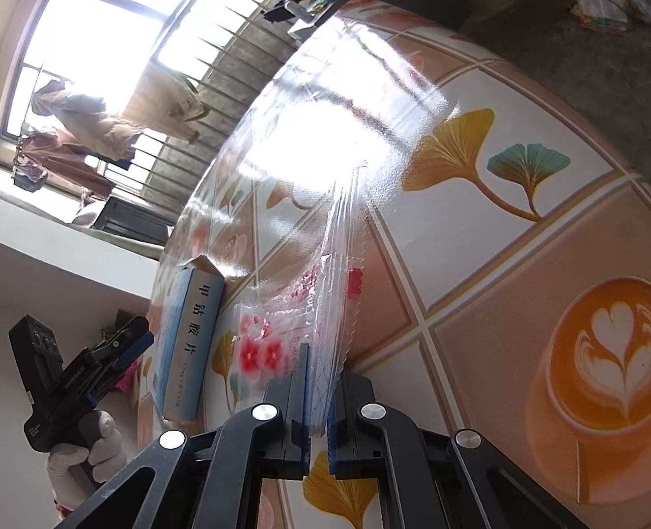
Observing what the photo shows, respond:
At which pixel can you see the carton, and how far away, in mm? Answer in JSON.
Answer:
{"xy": [187, 340], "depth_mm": 227}

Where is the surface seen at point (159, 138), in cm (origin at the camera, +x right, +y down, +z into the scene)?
(-140.3, -109.6, 213.8)

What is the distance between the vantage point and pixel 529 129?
0.091 m

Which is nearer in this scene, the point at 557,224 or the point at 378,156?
the point at 557,224

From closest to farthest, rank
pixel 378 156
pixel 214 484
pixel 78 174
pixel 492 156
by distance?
pixel 214 484 → pixel 492 156 → pixel 378 156 → pixel 78 174

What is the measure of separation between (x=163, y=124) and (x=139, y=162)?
0.511 meters

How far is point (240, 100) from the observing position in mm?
2096

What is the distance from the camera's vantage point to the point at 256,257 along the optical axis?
0.224 m

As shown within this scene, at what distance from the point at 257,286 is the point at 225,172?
0.857ft

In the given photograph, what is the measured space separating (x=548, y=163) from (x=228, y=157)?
427 mm

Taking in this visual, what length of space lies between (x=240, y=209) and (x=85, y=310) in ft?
5.206

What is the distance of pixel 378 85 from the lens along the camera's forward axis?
180mm

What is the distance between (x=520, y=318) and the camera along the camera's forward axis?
0.252 feet

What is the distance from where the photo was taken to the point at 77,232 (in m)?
1.242

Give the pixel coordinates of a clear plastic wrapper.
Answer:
(315, 276)

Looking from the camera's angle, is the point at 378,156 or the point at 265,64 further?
the point at 265,64

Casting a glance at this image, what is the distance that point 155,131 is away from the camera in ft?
6.457

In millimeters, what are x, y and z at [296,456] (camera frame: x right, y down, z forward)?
(-8, 49, 66)

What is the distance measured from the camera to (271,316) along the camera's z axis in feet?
0.556
